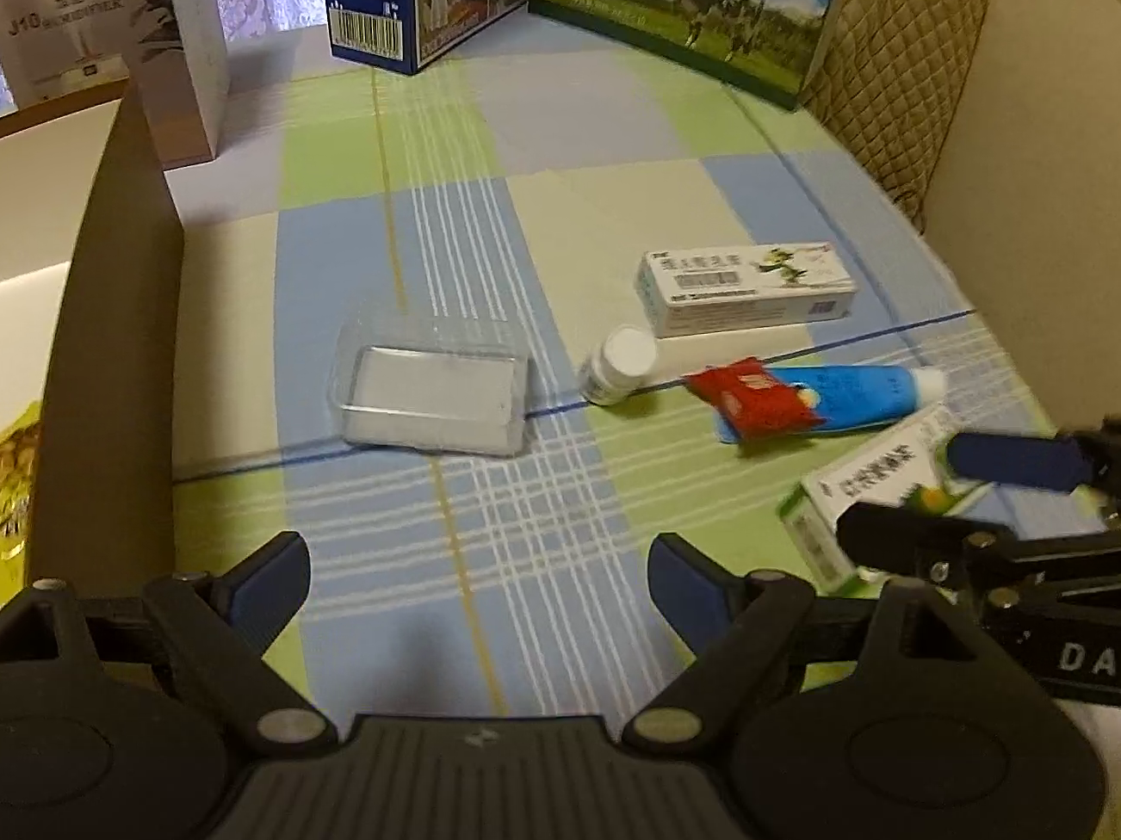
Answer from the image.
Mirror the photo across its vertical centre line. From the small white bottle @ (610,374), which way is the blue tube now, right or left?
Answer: left
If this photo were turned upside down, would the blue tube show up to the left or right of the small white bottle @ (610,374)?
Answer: left
